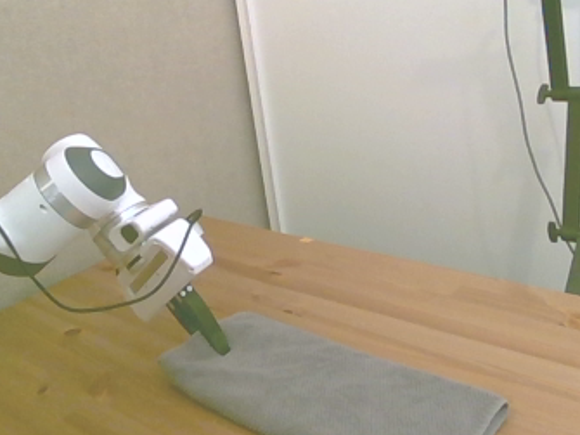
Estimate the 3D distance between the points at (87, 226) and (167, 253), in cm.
10.3
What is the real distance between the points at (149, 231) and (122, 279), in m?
0.15
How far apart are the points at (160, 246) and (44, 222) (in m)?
0.14
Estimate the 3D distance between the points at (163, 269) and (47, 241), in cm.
14.8
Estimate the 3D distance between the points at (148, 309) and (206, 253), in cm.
16.2
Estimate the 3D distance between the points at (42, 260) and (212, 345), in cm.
24.0
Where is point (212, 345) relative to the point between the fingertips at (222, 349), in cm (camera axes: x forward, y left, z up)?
-0.9, 1.2, 0.7
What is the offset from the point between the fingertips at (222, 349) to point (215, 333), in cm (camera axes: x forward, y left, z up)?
-0.6, 0.8, 2.2
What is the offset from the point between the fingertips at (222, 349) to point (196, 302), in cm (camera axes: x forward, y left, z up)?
-0.5, 3.3, 6.3
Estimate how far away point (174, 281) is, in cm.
87.4
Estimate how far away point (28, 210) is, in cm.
80.2
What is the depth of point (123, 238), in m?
0.87
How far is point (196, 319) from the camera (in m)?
0.89
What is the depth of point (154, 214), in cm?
85.9
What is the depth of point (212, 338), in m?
0.89
